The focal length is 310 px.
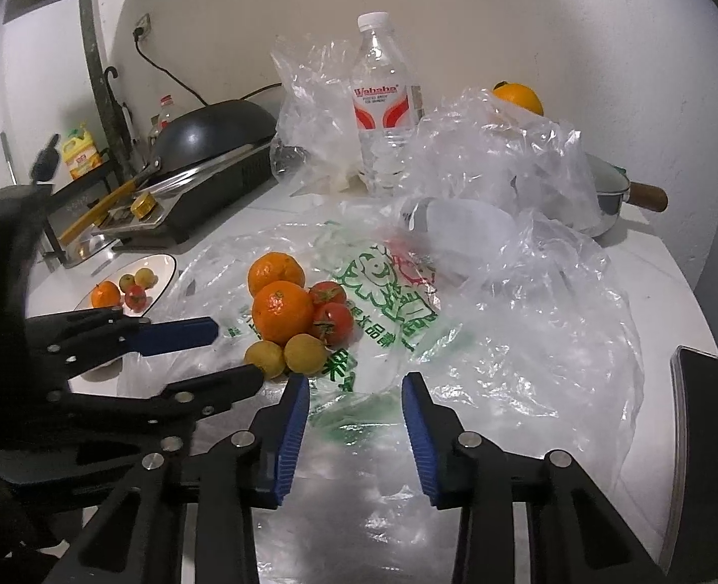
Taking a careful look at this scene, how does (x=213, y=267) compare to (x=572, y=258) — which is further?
(x=213, y=267)

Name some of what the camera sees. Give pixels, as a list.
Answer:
- white bench (650,292)

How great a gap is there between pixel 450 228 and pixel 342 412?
0.430ft

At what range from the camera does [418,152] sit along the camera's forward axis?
8.59 inches

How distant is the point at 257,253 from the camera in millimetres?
261

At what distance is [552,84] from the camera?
0.38 m

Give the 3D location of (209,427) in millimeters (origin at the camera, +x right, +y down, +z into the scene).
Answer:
(-94, 84, 164)

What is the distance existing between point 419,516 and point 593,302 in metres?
0.14

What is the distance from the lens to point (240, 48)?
54.5 centimetres

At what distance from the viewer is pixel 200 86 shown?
2.140ft

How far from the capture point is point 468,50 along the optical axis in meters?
0.41

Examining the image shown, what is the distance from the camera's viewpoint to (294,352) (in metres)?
0.18

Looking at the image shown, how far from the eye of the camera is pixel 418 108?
0.24m

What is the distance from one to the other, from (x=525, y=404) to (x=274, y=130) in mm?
621

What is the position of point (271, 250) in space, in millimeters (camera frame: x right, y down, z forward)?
(-77, -37, 265)

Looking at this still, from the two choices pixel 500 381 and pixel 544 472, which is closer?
pixel 544 472
